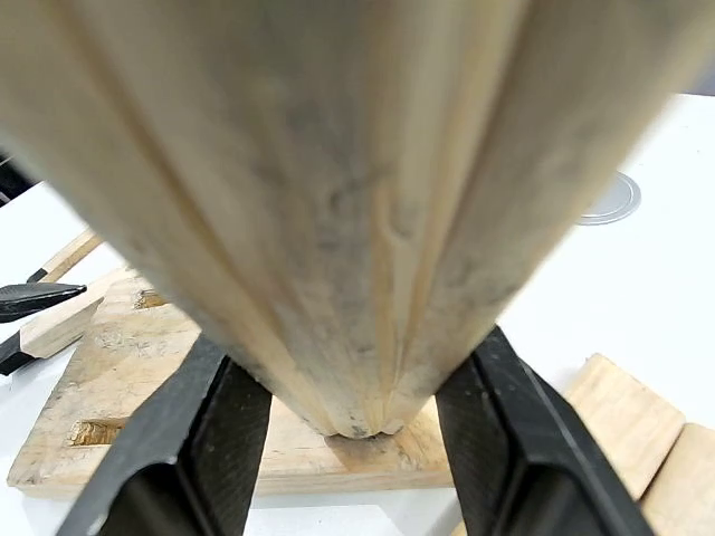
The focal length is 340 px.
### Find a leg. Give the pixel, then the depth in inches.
(334, 168), 1.4 inches

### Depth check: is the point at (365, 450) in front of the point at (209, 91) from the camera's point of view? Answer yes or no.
no

